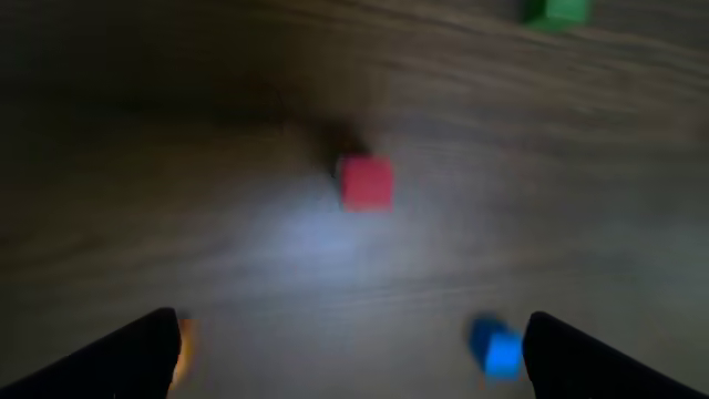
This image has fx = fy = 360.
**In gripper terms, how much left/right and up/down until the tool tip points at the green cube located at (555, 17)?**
Right 123 millimeters, up 79 millimeters

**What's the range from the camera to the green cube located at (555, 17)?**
Roughly 220 millimeters

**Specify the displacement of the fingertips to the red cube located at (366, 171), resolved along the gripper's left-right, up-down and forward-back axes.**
Right 7 millimeters, up 2 millimeters, forward 113 millimeters

